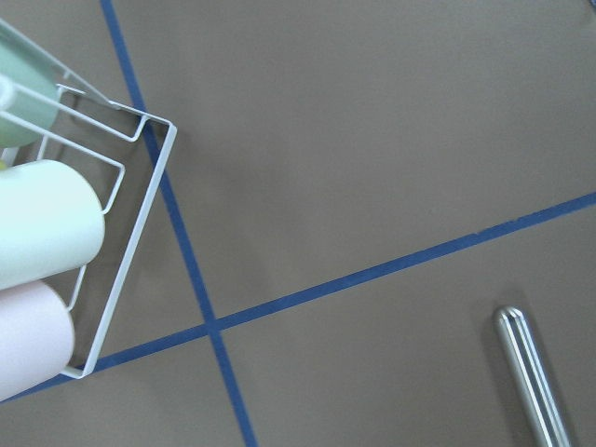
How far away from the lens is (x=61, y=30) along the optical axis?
38.7cm

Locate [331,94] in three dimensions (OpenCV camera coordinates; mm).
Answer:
(29, -113, 372)

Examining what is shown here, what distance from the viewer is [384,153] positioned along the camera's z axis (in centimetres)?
36.6

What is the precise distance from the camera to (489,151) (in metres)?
0.36

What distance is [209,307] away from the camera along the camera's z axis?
0.36 m

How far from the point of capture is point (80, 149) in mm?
368

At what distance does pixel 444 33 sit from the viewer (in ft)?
1.22

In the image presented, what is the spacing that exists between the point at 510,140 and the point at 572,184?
62 mm

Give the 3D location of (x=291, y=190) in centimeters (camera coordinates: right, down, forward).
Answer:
(-0.6, -3.0, 36.7)

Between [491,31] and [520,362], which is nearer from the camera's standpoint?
[520,362]

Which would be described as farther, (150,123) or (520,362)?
(150,123)

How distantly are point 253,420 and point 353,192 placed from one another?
20.5 centimetres

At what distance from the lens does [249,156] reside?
0.37 m

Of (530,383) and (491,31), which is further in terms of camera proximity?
(491,31)

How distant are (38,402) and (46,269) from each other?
0.582 ft

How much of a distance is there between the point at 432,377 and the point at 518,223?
14.5 centimetres

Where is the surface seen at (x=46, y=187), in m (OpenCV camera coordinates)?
(-0.148, -0.023, 0.253)

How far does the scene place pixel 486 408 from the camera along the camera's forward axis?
1.135 ft

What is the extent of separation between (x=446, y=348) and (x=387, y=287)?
0.222ft

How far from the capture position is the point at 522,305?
0.35 meters

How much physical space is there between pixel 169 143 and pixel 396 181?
0.646 feet
